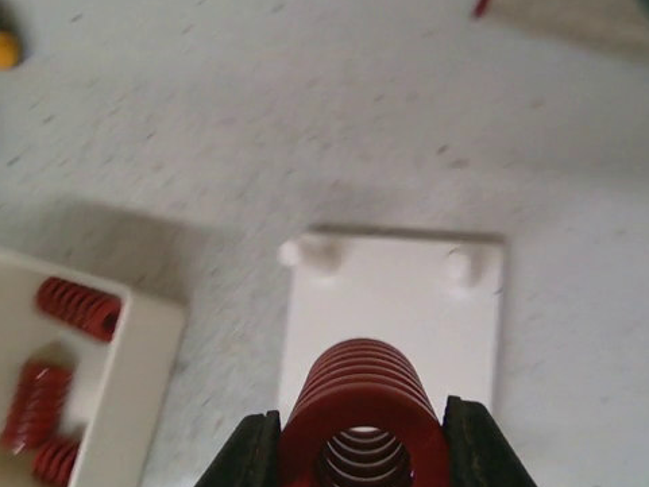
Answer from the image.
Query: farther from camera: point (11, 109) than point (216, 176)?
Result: Yep.
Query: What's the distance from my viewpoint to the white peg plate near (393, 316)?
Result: Roughly 12 inches.
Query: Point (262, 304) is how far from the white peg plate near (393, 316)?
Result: Roughly 3 inches.
